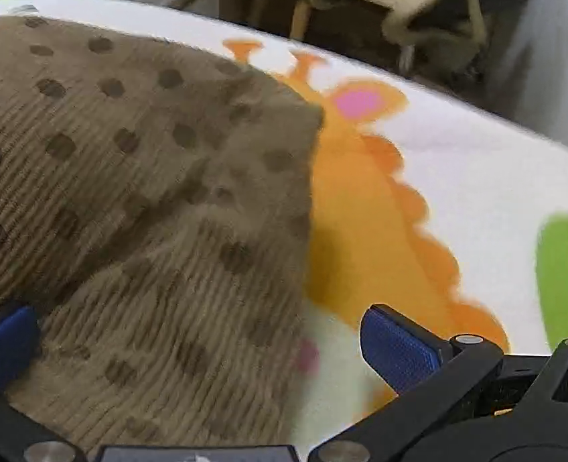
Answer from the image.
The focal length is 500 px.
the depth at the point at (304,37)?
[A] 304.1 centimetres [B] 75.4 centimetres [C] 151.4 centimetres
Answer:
[C] 151.4 centimetres
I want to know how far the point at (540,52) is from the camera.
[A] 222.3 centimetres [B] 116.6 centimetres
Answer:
[B] 116.6 centimetres
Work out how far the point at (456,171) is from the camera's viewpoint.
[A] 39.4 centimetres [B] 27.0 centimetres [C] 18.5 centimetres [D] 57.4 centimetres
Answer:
[B] 27.0 centimetres
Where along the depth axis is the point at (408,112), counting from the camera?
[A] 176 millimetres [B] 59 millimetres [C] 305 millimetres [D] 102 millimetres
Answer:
[C] 305 millimetres
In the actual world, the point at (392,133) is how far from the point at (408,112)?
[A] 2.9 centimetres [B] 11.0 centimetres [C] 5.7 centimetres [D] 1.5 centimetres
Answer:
[A] 2.9 centimetres
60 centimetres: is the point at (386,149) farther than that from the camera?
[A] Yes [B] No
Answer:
[B] No
